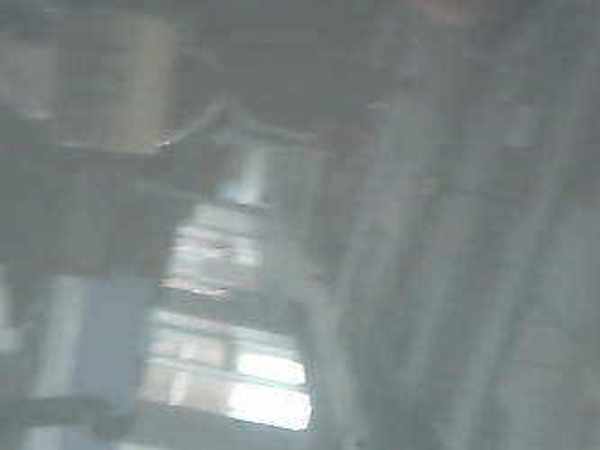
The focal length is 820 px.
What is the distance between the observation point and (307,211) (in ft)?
1.192

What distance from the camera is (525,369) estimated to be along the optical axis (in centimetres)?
39.8

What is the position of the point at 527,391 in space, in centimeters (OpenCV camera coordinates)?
(10.6, 7.9, 40.1)

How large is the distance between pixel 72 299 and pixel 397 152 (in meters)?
0.158

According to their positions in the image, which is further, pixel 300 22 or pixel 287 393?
pixel 287 393

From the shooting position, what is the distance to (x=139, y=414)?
15.17 inches

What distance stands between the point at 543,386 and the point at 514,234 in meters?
0.078

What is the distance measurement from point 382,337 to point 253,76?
0.135 metres

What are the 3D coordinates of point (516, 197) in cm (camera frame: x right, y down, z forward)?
(9.4, -1.2, 37.1)

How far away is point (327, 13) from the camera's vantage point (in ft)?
1.108

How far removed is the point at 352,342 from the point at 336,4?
153 mm

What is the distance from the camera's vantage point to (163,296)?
0.368 meters

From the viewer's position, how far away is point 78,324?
0.367 metres

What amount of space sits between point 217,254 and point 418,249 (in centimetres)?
9.0

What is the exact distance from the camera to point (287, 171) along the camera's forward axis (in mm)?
357

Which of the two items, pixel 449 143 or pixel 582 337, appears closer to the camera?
pixel 449 143

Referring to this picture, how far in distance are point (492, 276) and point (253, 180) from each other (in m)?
0.117

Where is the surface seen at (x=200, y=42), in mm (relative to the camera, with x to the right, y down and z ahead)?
(-41, -75, 335)

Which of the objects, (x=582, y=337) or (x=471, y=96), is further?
(x=582, y=337)

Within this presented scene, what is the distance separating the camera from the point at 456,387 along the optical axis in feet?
1.302

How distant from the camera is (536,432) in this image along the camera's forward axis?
0.408m
